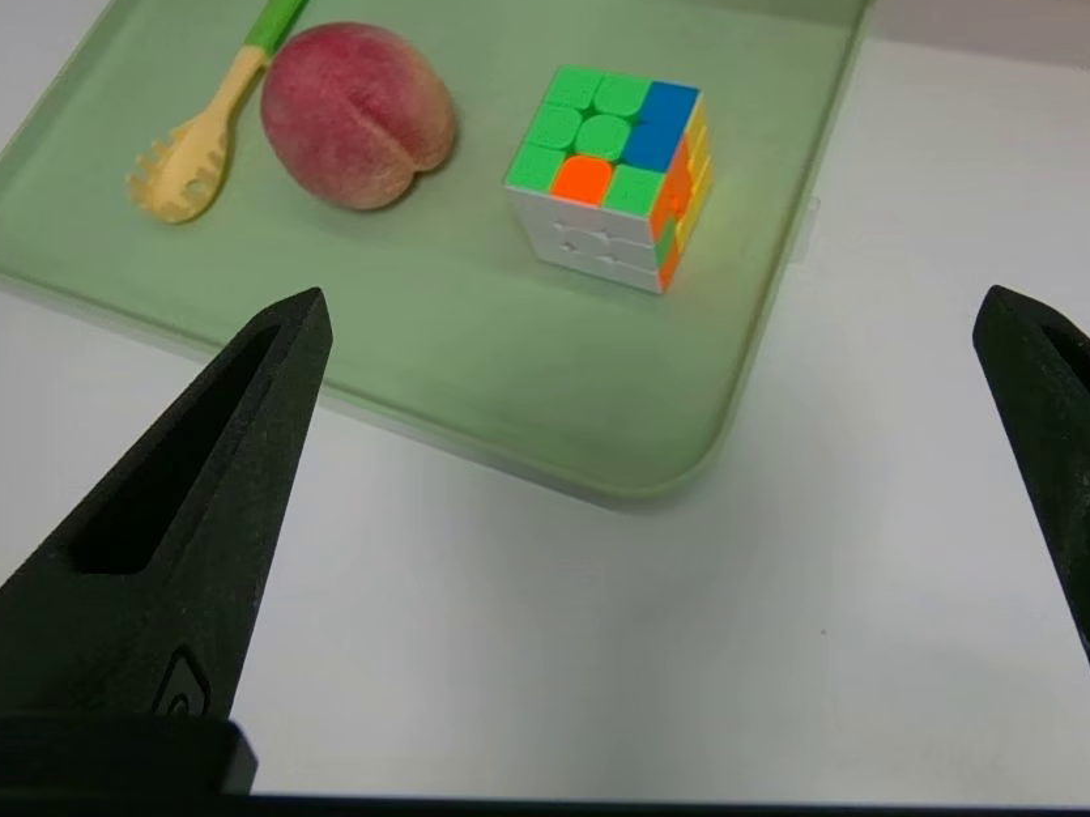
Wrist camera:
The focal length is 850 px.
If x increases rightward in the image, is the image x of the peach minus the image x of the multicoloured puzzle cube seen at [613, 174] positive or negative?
negative
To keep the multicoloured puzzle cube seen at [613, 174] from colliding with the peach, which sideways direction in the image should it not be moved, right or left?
left
